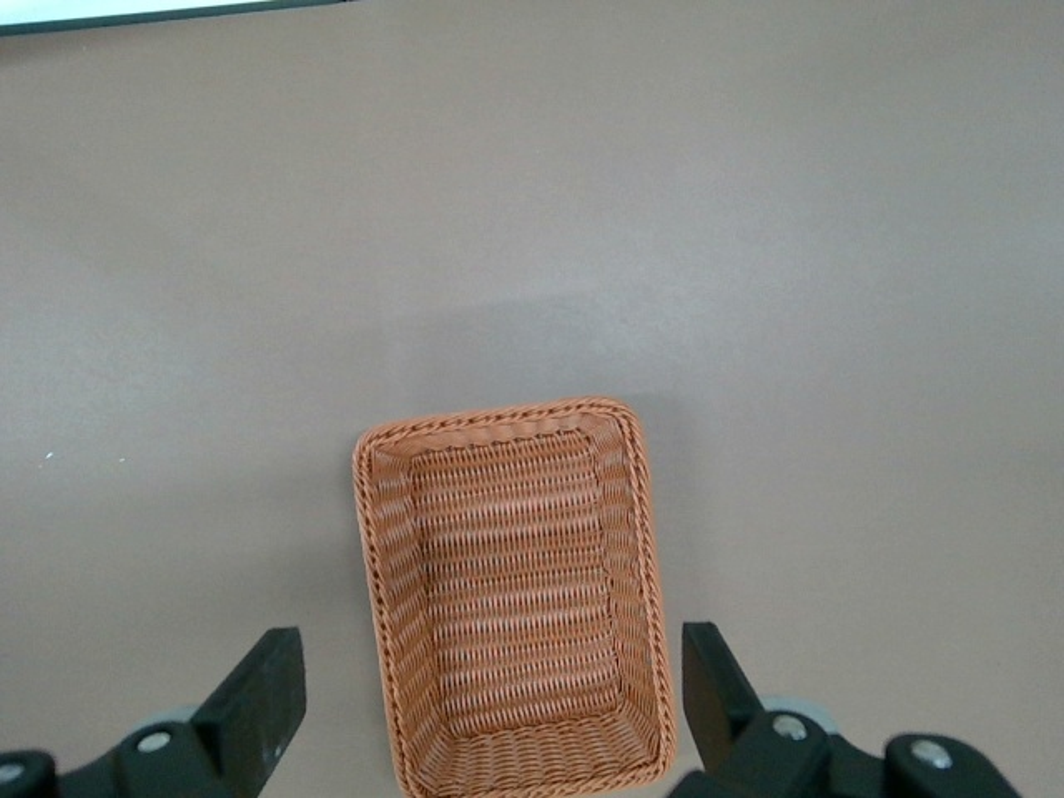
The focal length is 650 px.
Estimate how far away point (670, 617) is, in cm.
60.6
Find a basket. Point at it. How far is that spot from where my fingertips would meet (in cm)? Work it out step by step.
Where the fingertips would meet: pixel (493, 635), depth ≈ 16.4 cm
Basket: pixel (507, 527), depth ≈ 59.7 cm
Forward = object depth − fingertip depth = 59.7 − 16.4 = 43.3 cm
Right of the fingertips ≈ -1.5 cm
Down from the fingertips ≈ 5.7 cm
Distance = √(forward² + right² + down²) = √(43.3² + (-1.5)² + 5.7²) = 43.7 cm
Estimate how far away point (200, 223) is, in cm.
58.6
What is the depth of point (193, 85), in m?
0.579
